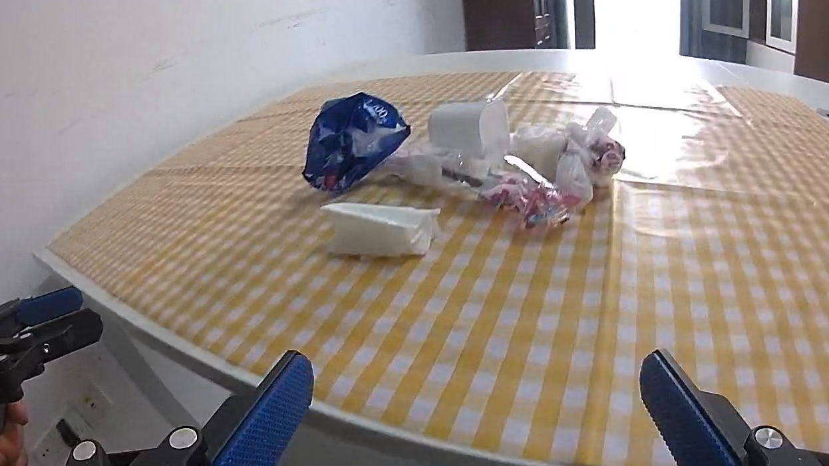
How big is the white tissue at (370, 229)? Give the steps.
True span ≈ 7.3 cm
Edges: (333, 227), (436, 233)
Apparent span = sqrt((436 - 333)^2 + (233 - 227)^2) = 103 px
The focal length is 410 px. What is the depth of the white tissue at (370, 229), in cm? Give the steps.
Depth = focal length * true span / apparent span = 410 * 7.3 / 103 = 29.1 cm
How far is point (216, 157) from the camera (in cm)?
56.2
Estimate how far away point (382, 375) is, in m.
0.192
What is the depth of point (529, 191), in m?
0.296
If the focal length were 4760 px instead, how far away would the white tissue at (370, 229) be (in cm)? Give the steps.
Depth = focal length * true span / apparent span = 4760 * 7.3 / 103 = 337.4 cm
